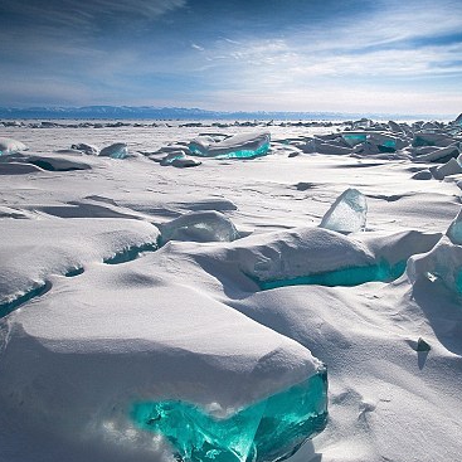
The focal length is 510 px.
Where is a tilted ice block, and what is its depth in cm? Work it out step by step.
Position in the image: (161, 373)
Endpoints: (10, 338), (325, 411)
Span in pixels = √((325 − 10)² + (411 − 338)²) = 323 px
True span ≈ 110.7 cm
Depth = focal length × true span / span in pixels = 510 × 110.7 / 323 = 174.8 cm
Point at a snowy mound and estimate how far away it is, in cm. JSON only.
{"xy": [18, 256], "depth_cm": 255.0}
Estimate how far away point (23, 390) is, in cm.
173.7
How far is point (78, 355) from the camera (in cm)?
178.0
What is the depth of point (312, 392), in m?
1.77
